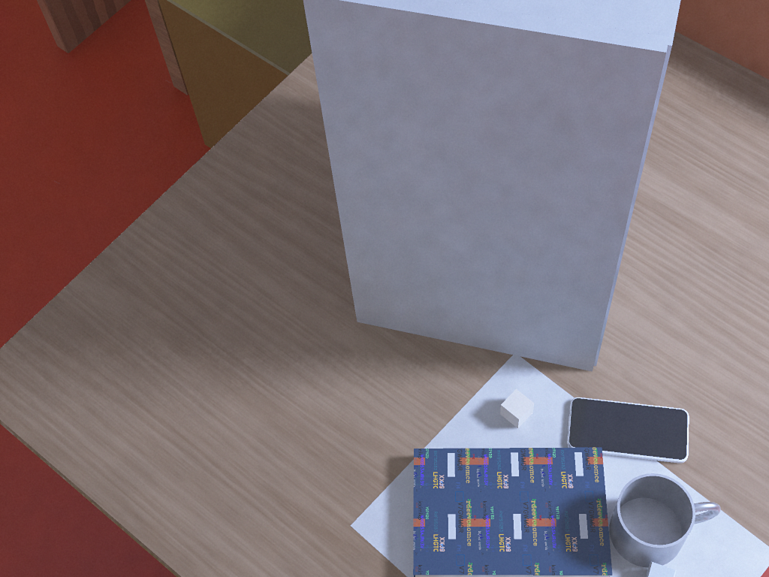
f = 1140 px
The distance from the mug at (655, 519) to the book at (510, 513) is 0.17 m.
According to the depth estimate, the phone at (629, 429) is 1.41 m from the camera.
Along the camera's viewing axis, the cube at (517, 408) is 1.41 m out.
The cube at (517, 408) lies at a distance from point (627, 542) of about 0.21 m.
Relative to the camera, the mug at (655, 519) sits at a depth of 1.36 m.
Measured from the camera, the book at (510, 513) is 1.35 m away.
